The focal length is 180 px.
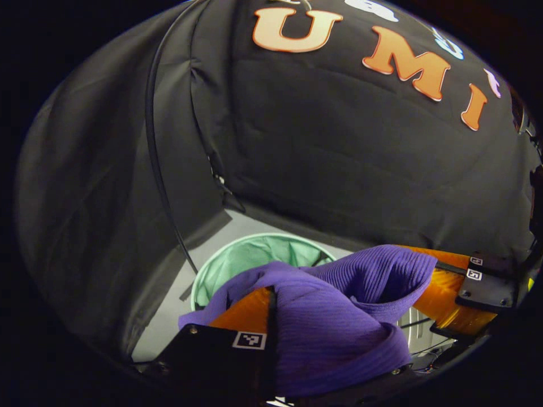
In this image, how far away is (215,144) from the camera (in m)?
0.82

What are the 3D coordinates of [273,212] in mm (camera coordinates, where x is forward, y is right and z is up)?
(1013, 11, -56)

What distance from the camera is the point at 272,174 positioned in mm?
849

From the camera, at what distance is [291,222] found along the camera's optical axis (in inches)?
40.18

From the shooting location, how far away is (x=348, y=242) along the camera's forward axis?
3.219 feet

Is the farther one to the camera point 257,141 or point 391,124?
point 257,141

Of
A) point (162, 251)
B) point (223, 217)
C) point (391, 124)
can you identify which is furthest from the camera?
point (223, 217)

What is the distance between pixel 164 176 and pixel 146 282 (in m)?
0.56

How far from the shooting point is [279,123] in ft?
2.20

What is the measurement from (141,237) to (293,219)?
0.78 metres

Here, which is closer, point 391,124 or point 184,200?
point 391,124

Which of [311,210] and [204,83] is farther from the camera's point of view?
[311,210]

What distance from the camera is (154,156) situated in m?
0.33

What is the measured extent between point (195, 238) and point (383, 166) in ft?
3.17

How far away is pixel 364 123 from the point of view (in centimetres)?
55.2

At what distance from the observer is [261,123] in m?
0.69

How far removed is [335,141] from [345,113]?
0.440ft

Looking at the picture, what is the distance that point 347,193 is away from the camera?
781 mm

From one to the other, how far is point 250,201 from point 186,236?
41.1 cm

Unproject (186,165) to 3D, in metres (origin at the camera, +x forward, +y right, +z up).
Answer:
(0.712, -0.372, 0.189)

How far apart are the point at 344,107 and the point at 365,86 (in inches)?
5.37

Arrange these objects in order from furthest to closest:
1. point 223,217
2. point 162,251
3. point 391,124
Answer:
point 223,217
point 162,251
point 391,124

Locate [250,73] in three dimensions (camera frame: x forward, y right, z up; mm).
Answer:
(550, -96, 603)
